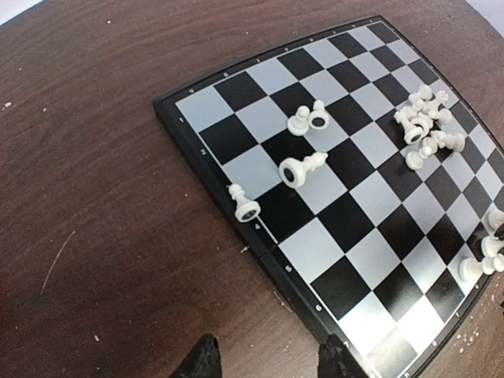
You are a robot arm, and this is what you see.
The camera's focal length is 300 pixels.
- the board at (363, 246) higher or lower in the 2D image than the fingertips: higher
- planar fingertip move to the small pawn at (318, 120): right by 1.4 in / up by 1.9 in
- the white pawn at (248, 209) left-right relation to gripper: left
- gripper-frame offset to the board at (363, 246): right by 2.5 in / down by 1.0 in / forward by 3.9 in
